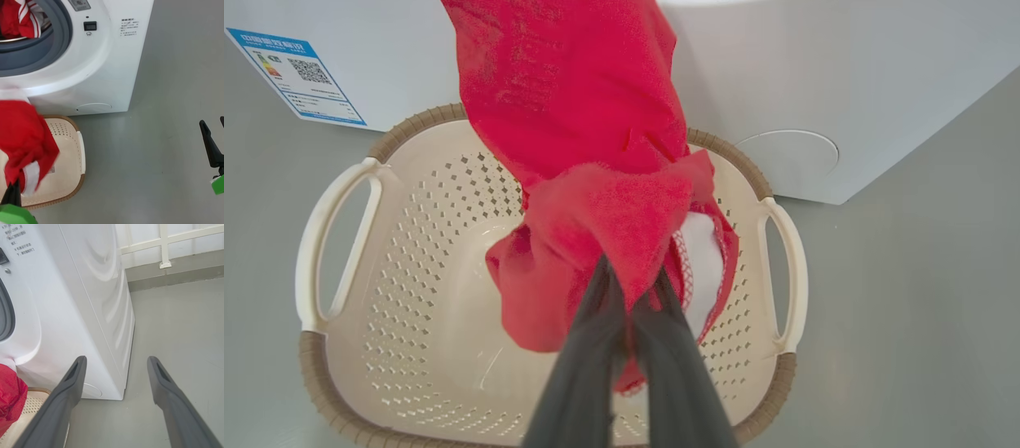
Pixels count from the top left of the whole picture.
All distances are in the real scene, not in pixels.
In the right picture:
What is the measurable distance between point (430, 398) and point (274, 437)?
0.129 m

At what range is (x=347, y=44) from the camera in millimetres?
295

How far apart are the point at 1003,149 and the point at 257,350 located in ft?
2.978

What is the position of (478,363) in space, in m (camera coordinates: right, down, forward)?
(-0.119, 0.115, 0.348)

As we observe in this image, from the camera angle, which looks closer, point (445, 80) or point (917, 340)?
point (445, 80)

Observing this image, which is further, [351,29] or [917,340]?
[917,340]

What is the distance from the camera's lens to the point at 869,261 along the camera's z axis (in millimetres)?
438

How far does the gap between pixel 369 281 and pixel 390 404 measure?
0.260 feet

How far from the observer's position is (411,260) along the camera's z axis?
1.084ft

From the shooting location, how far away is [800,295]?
0.792ft

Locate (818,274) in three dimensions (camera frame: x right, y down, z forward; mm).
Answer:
(209, 54, 424)

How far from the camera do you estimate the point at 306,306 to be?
22.3cm

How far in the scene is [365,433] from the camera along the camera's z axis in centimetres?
20.6

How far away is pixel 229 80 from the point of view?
418 millimetres

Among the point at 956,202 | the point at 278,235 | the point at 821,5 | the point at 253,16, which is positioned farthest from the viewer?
the point at 956,202

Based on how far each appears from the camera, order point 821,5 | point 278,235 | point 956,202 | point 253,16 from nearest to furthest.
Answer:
point 821,5
point 253,16
point 278,235
point 956,202

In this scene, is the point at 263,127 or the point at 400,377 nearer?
the point at 400,377

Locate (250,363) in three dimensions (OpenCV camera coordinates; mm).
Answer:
(-299, 112, 330)

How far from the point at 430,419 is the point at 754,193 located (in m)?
0.263

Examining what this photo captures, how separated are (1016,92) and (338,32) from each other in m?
0.929

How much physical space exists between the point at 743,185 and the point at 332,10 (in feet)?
1.050

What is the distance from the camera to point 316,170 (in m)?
0.401

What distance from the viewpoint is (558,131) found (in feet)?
0.681
